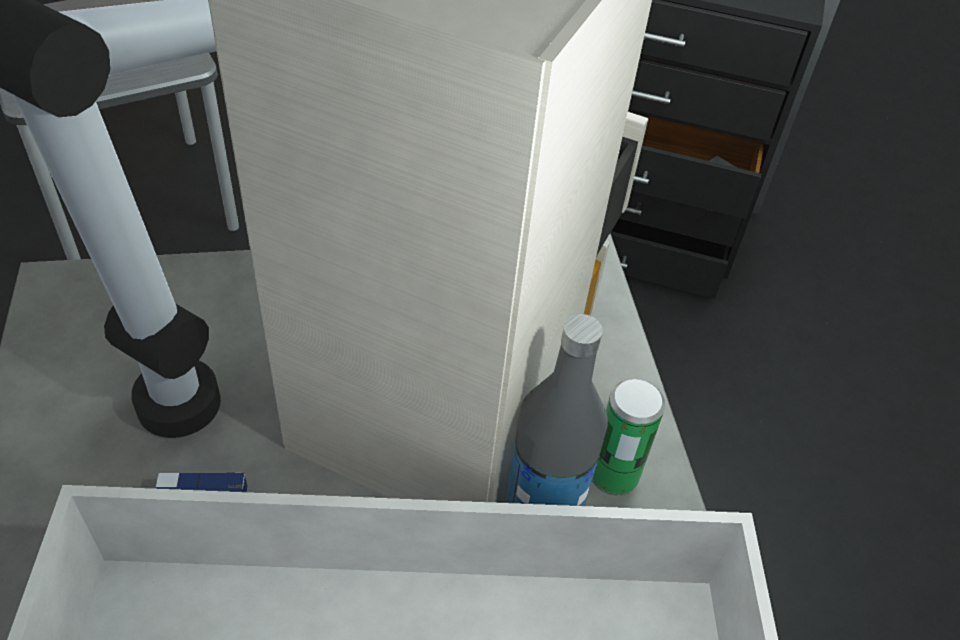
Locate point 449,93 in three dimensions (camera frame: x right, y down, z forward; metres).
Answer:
(-0.018, -0.136, 0.557)

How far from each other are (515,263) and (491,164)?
7.9 cm

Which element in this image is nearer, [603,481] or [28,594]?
[28,594]

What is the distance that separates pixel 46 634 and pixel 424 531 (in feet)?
1.046

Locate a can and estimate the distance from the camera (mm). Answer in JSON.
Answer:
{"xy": [628, 435], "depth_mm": 881}

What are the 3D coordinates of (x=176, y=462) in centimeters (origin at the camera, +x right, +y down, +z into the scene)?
(-31.3, 14.7, 95.5)

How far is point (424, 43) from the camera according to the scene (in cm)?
54.0

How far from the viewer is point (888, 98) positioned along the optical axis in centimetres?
292.3

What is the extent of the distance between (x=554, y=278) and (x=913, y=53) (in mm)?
2880

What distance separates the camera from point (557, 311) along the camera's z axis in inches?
32.05

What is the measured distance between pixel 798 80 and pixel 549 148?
150.9 cm

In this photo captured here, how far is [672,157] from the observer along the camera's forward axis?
198.8 centimetres

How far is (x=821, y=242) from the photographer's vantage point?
245.0 cm

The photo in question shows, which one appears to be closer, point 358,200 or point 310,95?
point 310,95

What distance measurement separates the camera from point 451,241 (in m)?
0.644

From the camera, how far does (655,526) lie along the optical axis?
2.683 feet

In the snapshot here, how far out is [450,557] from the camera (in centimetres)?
86.5

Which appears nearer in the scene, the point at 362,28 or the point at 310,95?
the point at 362,28
